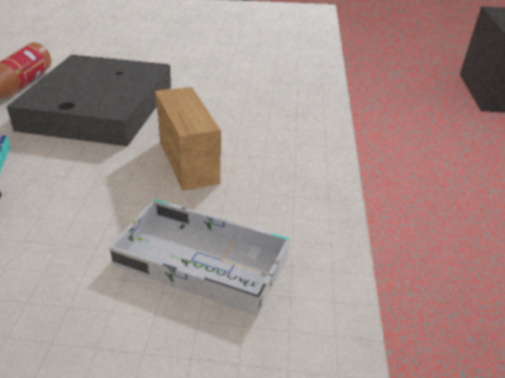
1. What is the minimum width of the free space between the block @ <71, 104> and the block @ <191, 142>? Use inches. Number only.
1.3
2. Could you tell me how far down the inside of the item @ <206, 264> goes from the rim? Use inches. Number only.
0.7
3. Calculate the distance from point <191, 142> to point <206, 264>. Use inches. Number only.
5.2
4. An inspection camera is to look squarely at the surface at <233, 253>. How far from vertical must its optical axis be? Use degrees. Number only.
0
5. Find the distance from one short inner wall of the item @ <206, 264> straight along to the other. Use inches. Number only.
5.2
